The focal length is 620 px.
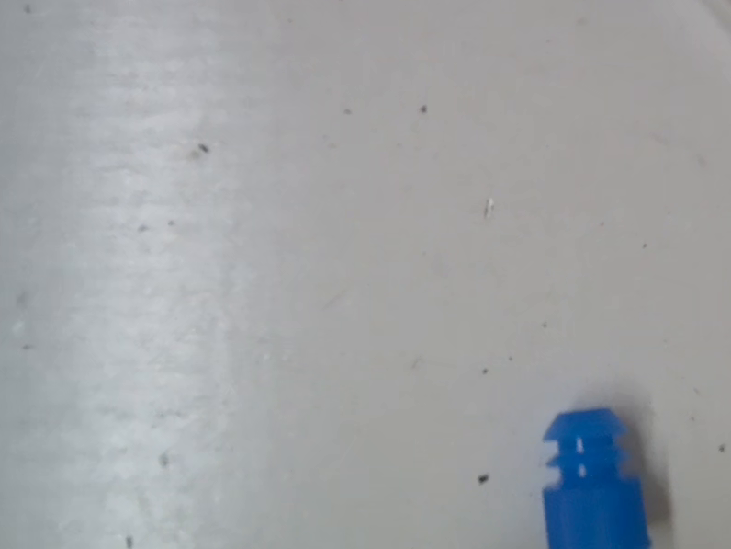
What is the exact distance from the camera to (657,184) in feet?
0.326

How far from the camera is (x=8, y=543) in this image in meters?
0.115

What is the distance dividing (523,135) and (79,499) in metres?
0.089

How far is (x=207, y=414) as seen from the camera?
111 mm

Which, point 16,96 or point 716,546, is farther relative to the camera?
point 16,96

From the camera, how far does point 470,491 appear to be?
0.335ft

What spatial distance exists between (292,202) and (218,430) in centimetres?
3.6

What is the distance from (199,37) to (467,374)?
68mm

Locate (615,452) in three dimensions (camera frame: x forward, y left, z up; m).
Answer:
(0.092, -0.040, -0.027)

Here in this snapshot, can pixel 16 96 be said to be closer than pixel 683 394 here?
No

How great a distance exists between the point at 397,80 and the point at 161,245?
46 mm

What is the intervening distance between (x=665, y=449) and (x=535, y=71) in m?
0.065

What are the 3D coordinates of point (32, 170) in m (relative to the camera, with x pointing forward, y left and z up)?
(0.119, 0.049, 0.015)

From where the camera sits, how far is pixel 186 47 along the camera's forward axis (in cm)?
11.6

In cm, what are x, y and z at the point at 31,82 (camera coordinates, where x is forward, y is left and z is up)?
(12.0, 4.9, 2.8)

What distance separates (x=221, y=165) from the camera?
0.114 meters

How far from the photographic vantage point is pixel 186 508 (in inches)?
4.36

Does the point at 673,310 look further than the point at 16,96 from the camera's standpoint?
No

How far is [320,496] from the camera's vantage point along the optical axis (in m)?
0.107

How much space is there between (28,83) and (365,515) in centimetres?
8.4

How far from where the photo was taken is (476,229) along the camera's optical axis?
10.5 centimetres
